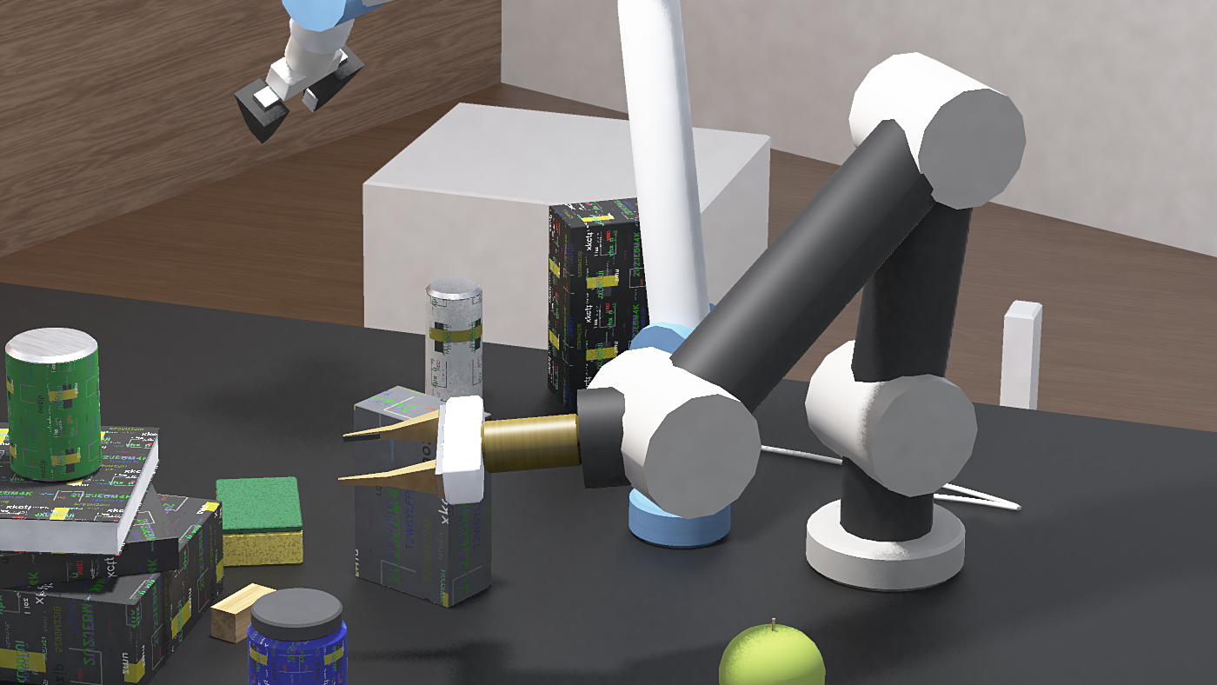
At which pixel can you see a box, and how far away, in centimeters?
[592, 290], 363.1 centimeters

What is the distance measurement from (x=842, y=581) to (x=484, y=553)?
30.6cm

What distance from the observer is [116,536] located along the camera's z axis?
3066 mm

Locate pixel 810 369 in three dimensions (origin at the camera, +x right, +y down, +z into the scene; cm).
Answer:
(30.6, 4.0, 585.7)

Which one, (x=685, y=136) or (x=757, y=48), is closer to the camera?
(x=685, y=136)

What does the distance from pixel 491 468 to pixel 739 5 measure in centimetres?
384.9

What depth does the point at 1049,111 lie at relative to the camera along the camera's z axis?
6.483 m

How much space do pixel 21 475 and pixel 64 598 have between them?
0.123 m

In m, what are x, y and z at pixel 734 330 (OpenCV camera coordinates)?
(0.100, -0.009, 3.072)

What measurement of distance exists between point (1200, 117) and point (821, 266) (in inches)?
130.06

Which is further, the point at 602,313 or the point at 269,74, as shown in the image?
the point at 602,313

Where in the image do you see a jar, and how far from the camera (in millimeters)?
(297, 639), 2985 millimeters

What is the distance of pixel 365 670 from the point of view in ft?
10.286

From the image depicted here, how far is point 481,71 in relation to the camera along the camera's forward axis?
7.173m

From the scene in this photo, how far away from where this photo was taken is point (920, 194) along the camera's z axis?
3.169 m

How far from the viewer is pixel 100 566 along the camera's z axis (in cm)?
309.7

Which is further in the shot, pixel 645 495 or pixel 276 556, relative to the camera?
pixel 276 556

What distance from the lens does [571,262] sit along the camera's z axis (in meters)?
3.615

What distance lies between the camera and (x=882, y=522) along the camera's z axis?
3.297 meters
